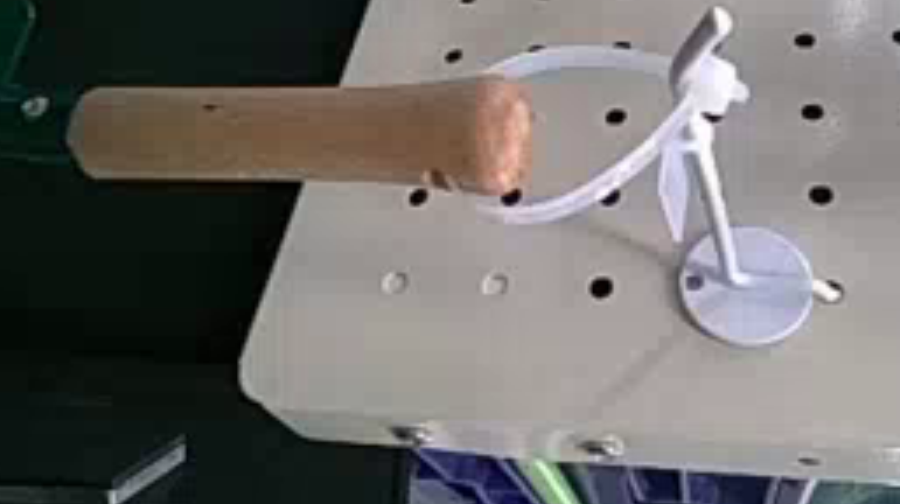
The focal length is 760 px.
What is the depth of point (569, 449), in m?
0.191
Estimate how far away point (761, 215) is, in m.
0.205
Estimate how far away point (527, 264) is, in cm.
20.9
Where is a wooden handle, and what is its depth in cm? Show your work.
Location: (425, 134)
Edges: (301, 89), (301, 180)
Span in pixels = 180 - 89 = 91 px
Real span ≈ 1.6 cm
Distance = focal length · real span / span in pixels = 760 · 1.6 / 91 = 13.4 cm
